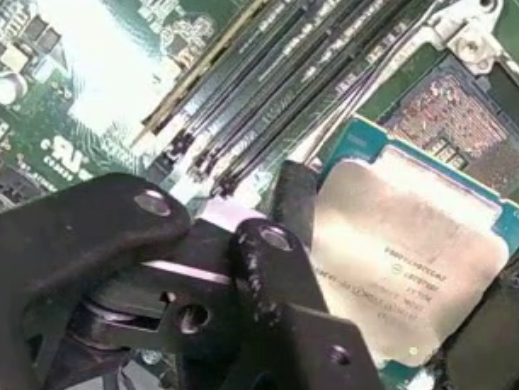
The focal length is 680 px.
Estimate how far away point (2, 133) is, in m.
0.23
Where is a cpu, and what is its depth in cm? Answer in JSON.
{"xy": [417, 266], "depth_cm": 14.3}
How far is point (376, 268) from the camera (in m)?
0.14
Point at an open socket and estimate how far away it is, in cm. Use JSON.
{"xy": [479, 113], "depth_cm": 22.4}
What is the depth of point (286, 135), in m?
0.23
